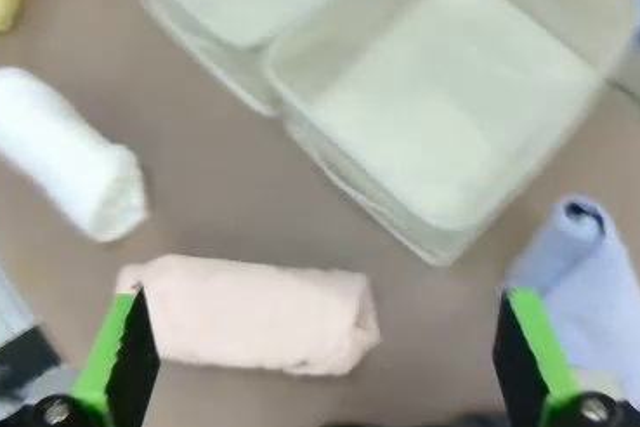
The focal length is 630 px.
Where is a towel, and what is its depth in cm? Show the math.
Location: (235, 315)
Endpoints: (243, 367), (253, 264)
Apparent size = √((253 − 243)² + (367 − 264)²) = 103 px
True size ≈ 9.0 cm
Depth = focal length × true size / apparent size = 630 × 9.0 / 103 = 55.0 cm
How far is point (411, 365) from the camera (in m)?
0.547
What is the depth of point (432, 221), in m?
0.453
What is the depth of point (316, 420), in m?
0.537
